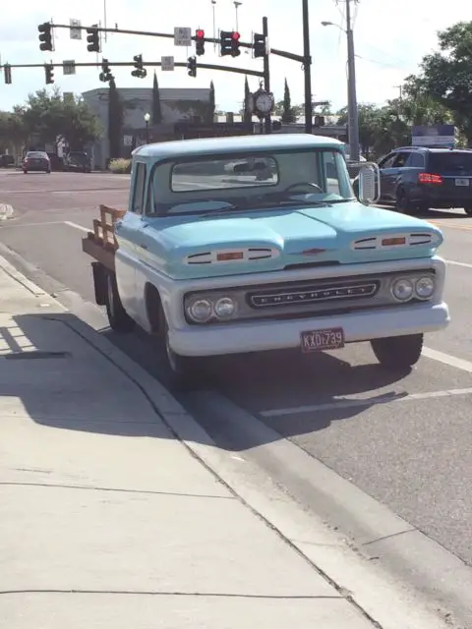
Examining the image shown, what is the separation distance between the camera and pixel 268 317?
25.0ft

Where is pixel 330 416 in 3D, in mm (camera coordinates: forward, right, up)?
(7328, 657, -704)

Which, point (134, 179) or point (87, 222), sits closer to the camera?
point (134, 179)

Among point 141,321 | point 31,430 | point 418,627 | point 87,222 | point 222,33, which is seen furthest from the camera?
point 222,33

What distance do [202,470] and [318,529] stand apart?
1.04 m

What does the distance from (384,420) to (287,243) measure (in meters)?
1.42

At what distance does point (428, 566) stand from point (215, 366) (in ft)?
14.8

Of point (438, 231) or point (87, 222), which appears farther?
point (87, 222)

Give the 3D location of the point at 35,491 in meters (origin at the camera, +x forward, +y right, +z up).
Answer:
(5.45, -1.03, -0.91)

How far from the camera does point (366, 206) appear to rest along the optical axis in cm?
903

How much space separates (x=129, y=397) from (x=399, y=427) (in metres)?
2.14

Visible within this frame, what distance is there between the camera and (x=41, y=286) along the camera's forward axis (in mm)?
15406

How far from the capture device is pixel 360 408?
7.48m

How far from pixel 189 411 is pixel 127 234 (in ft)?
7.00

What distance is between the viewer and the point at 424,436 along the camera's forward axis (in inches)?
264

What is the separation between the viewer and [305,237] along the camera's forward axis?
24.7 feet

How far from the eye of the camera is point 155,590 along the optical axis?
4.24 metres

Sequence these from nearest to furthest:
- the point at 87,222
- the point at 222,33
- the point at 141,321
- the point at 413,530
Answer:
the point at 413,530
the point at 141,321
the point at 87,222
the point at 222,33

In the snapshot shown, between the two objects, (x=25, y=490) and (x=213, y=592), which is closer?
(x=213, y=592)

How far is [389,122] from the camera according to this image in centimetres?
6319

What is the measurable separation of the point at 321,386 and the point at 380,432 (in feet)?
4.54

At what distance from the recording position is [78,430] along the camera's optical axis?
6.88 meters

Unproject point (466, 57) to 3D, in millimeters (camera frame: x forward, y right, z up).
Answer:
(64875, 14128, 15754)
